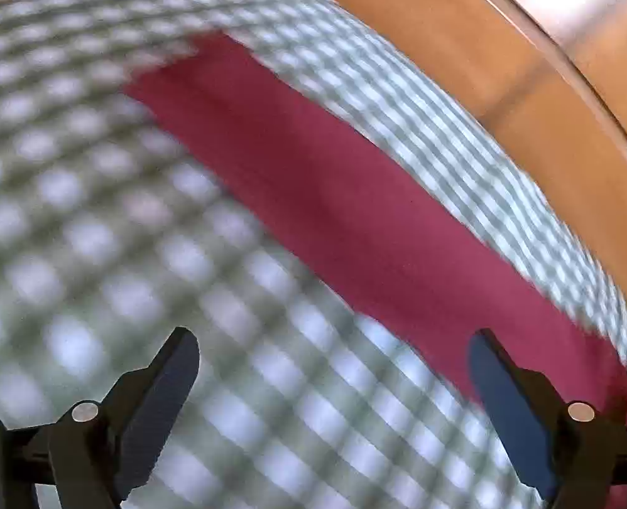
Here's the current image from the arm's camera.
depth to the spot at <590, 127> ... 37.2 cm.
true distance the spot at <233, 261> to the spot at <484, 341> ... 10.8 cm.
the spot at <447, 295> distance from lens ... 22.7 cm.
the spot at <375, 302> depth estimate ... 19.5 cm.
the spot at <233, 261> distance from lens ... 16.5 cm.
